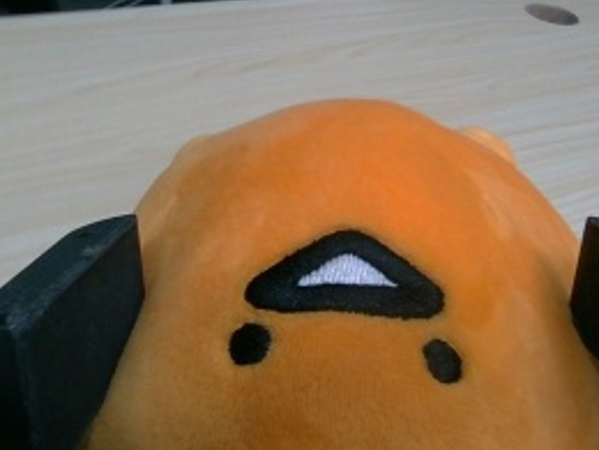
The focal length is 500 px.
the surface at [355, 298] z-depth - 8.3 cm
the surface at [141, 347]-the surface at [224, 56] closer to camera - the surface at [141, 347]
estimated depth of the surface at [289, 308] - 8.3 cm
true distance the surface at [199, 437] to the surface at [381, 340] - 3.1 cm
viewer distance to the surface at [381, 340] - 8.0 cm
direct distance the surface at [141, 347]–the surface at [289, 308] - 2.5 cm
